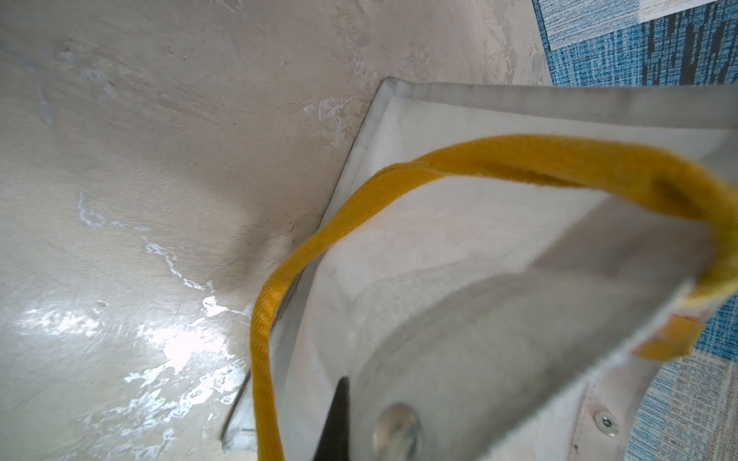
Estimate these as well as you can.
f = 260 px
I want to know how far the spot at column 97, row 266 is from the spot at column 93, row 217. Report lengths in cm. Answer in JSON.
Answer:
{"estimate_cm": 2.6}
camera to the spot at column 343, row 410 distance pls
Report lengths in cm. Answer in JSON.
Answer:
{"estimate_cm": 7.3}
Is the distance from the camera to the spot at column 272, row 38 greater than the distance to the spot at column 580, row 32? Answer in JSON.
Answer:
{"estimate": false}
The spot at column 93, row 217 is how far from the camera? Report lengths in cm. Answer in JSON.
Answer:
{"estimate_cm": 13.7}
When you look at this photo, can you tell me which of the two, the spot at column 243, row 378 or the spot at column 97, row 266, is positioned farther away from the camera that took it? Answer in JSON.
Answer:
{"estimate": "spot at column 243, row 378"}
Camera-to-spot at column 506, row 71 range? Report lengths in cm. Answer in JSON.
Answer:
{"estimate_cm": 34.8}
